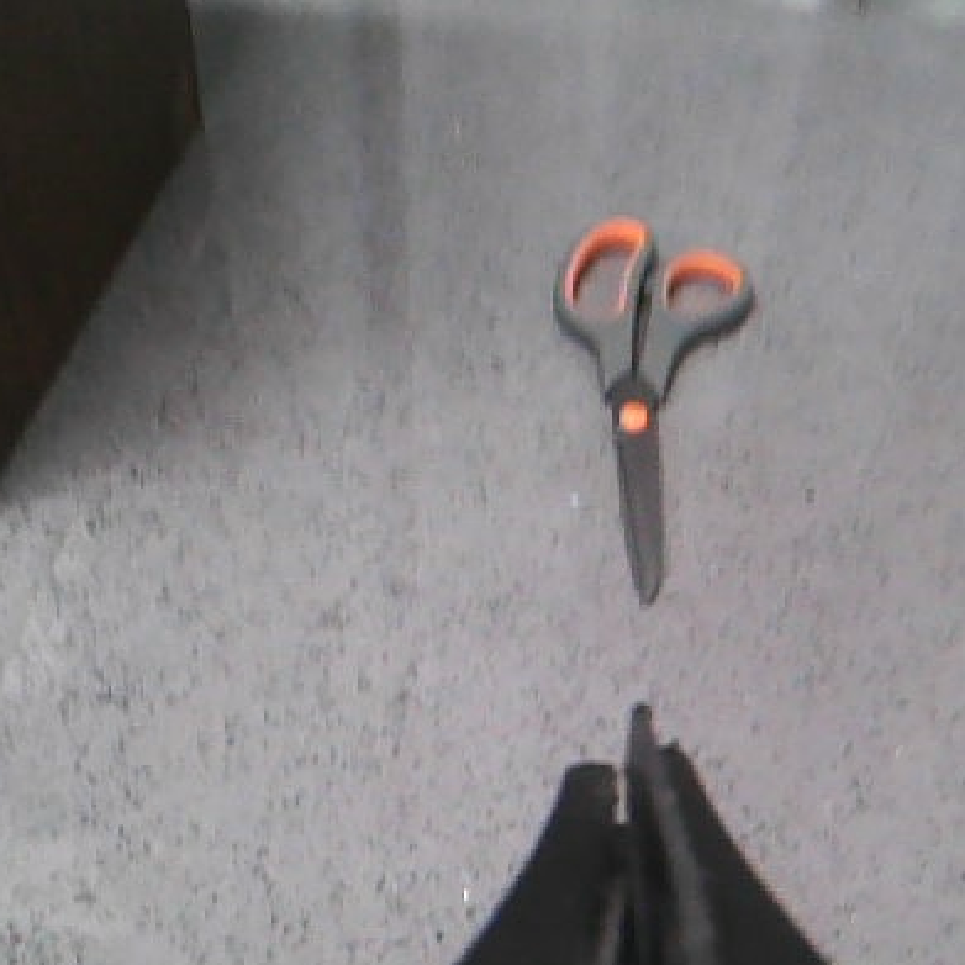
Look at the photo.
If the jaws kept going straight ahead, would they pass within 0.6 inches of the scissors at (640,373)? Return a boolean.
False
Looking down the gripper's axis, how far ahead of the tips is the scissors at (640,373)?
13.5 inches.
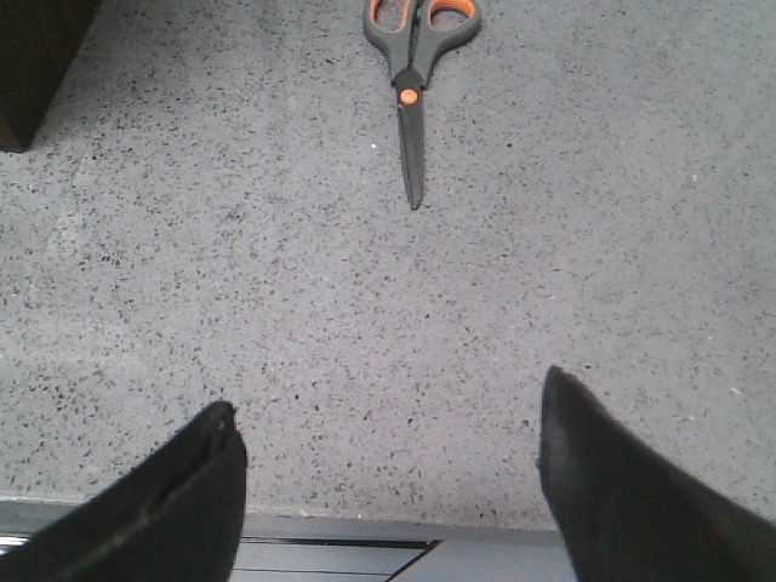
Looking down the gripper's axis, how far ahead of the tips is the scissors at (414,74)?
11.7 inches.
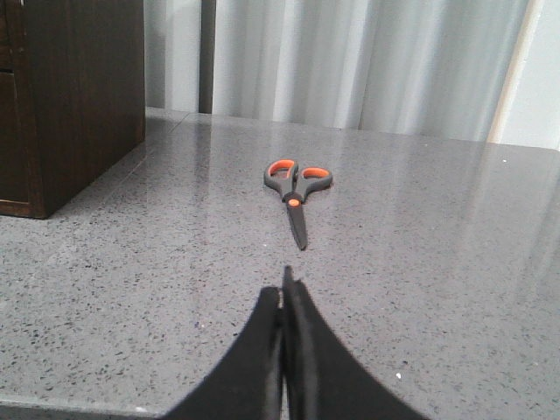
Looking down the gripper's axis, how far ahead of the tips is the scissors at (296,193)?
12.4 inches.
